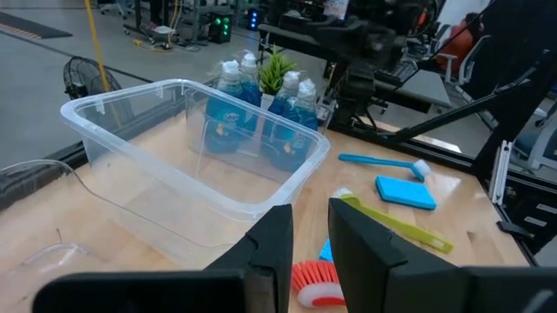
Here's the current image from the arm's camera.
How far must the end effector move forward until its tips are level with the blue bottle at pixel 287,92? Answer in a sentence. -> The along-axis distance from the fingertips to the blue bottle at pixel 287,92 works out to 41.4 cm.
